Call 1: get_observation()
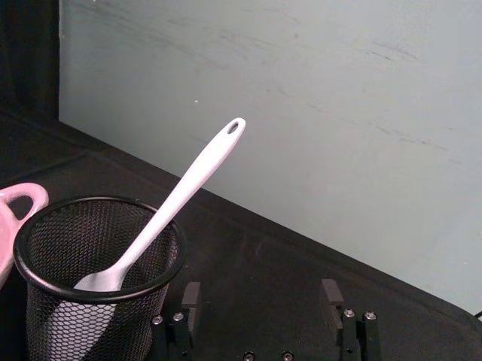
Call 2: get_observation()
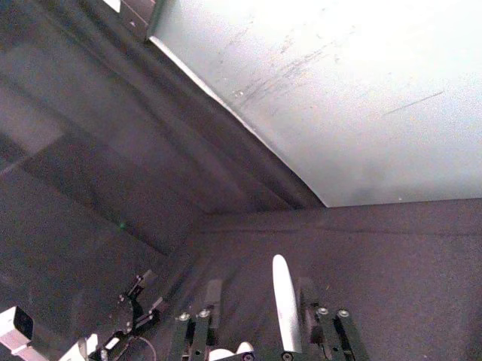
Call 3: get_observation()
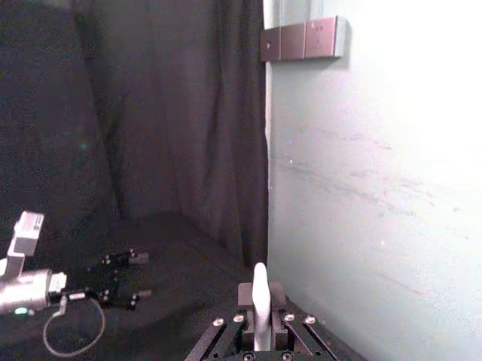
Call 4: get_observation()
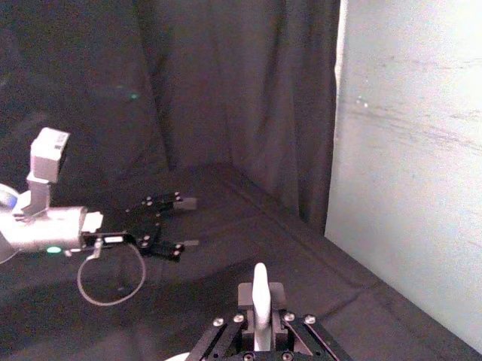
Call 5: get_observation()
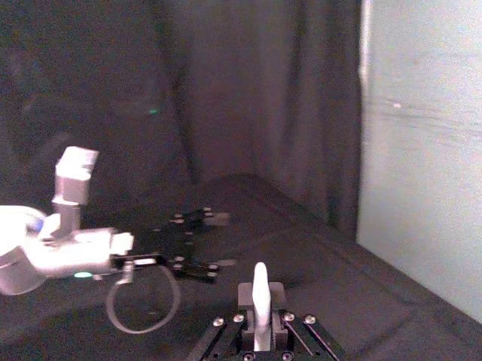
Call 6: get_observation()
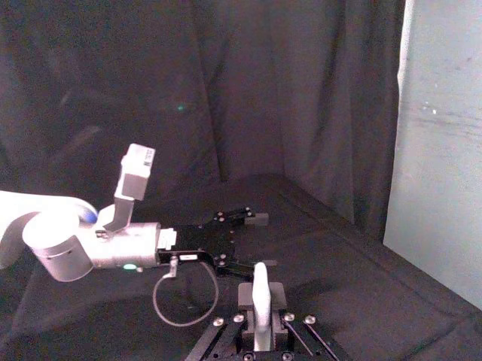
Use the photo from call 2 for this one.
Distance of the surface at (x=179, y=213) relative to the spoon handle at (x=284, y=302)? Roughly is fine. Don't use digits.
Eighty-five centimetres.
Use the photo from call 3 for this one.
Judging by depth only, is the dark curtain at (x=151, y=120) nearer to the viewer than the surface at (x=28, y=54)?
No.
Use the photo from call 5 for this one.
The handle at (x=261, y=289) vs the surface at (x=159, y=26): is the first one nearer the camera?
Yes.
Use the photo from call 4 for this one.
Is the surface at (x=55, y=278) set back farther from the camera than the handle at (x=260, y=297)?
Yes.
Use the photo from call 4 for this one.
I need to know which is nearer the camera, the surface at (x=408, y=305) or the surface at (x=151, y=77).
The surface at (x=408, y=305).
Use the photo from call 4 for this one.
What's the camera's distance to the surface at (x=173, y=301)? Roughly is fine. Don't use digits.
Forty-three centimetres.
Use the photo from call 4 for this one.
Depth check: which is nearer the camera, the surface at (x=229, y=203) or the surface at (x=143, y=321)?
The surface at (x=143, y=321).
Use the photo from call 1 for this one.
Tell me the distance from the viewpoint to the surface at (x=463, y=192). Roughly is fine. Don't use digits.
Sixty-three centimetres.
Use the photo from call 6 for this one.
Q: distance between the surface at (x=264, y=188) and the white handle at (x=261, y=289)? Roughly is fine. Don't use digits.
Sixty-eight centimetres.
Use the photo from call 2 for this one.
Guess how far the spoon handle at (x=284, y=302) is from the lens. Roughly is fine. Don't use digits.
Seventeen centimetres.
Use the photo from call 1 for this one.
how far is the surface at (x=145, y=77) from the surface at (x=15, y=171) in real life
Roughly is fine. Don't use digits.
Forty-eight centimetres.
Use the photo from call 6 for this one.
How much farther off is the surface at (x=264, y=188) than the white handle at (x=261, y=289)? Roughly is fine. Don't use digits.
Sixty-seven centimetres.
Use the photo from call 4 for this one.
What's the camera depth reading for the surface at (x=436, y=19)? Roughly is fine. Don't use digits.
Fifty-eight centimetres.
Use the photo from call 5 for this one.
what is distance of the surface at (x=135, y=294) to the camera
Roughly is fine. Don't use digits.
Forty-seven centimetres.
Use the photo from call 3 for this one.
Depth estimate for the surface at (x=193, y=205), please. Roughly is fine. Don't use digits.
One hundred three centimetres.
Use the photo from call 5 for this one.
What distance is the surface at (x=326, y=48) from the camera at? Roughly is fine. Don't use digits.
Seventy-five centimetres.
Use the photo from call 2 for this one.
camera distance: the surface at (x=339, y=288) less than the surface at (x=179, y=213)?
Yes.
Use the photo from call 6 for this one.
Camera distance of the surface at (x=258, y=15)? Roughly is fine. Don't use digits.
Seventy-one centimetres.
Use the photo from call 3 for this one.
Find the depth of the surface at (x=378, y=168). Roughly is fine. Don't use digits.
Seventy-two centimetres.
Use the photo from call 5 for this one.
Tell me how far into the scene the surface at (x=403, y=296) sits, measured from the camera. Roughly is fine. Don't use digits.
Forty-one centimetres.
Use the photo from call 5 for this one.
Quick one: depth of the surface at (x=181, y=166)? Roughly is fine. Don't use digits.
Eighty-four centimetres.
